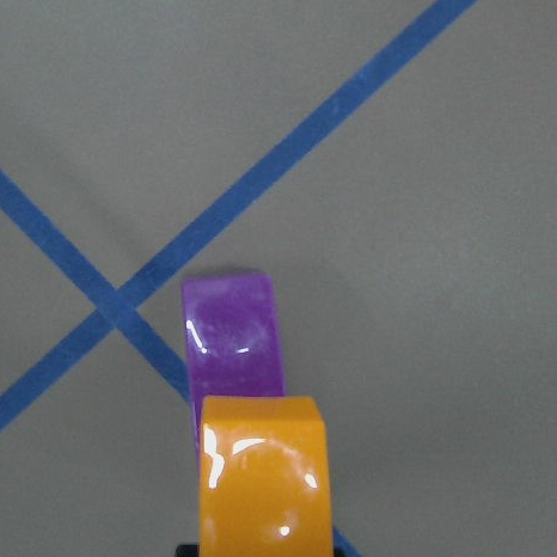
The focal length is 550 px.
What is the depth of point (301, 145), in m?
0.20
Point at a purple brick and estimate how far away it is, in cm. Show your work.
Location: (233, 335)
Opposite edges: (188, 360), (281, 350)
Size in pixels = √((281 − 188)² + (360 − 350)²) = 94 px
Physical size ≈ 3.1 cm
Distance = focal length × physical size ÷ size in pixels = 550 × 3.1 ÷ 94 = 18.1 cm
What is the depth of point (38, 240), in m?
0.20
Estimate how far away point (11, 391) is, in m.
0.21
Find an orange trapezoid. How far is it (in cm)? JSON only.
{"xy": [262, 483], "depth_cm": 13.7}
